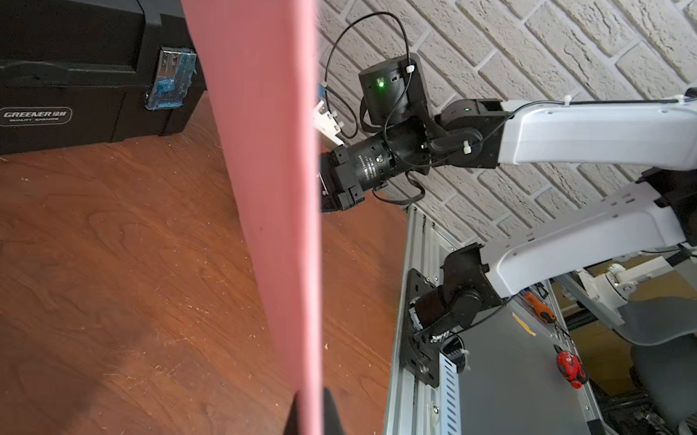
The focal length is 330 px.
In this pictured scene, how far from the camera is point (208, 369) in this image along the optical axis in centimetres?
31.3

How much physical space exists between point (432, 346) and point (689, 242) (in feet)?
1.051

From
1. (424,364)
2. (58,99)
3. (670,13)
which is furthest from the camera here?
(670,13)

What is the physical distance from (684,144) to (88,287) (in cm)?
57.8

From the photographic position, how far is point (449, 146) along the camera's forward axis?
39.9 cm

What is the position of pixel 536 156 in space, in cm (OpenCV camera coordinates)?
(21.0, -6.5, 39.8)

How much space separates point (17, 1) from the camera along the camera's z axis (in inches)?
8.36

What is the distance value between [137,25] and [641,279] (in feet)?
4.783

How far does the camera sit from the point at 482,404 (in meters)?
0.556

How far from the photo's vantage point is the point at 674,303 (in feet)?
4.368

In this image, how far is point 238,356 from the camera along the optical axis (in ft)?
1.114

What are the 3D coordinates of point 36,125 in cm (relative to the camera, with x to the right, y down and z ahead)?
(-30.1, -8.3, 28.7)

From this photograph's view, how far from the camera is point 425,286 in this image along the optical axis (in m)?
0.627

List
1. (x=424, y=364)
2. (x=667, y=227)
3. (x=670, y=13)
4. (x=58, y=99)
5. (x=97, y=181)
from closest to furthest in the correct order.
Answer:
1. (x=58, y=99)
2. (x=97, y=181)
3. (x=667, y=227)
4. (x=424, y=364)
5. (x=670, y=13)

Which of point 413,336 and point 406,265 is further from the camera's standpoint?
point 406,265

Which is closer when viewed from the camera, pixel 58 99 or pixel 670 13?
pixel 58 99

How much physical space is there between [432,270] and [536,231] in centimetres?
25.1

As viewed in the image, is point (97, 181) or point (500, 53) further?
point (500, 53)

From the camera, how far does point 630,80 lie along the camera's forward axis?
1.972ft

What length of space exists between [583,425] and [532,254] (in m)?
0.503

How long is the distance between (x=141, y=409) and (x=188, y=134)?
34.3 centimetres

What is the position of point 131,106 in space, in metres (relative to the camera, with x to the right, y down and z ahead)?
(-0.246, -0.117, 0.347)

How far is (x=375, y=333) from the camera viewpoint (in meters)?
0.494
